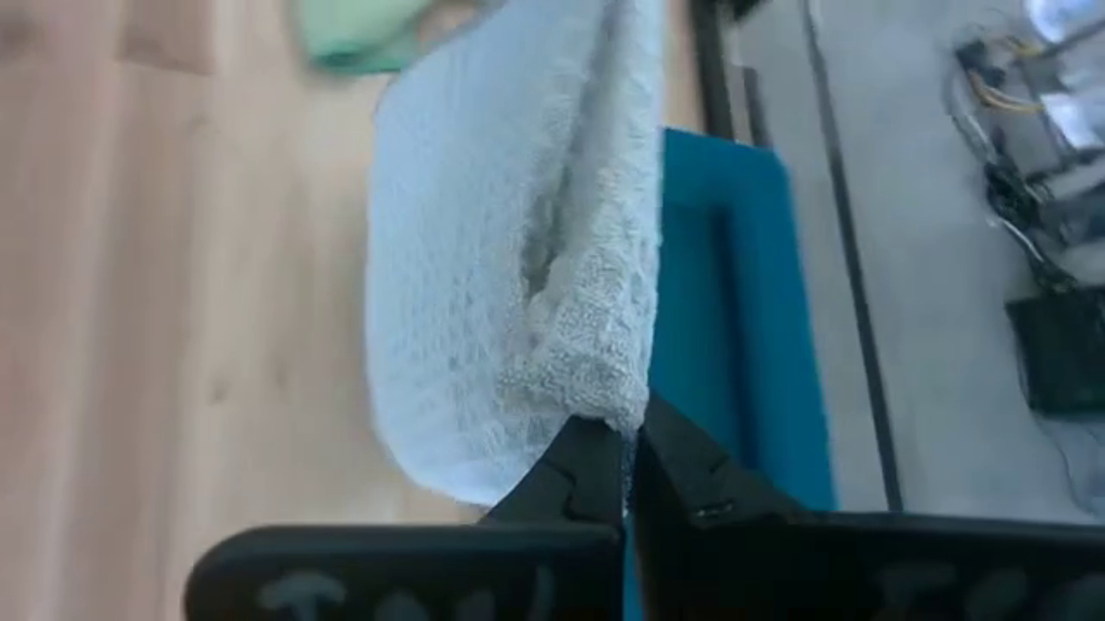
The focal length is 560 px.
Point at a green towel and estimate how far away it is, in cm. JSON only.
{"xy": [358, 35], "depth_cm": 29.5}
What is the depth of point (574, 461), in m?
0.073
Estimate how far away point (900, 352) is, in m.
1.838
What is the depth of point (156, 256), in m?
0.250
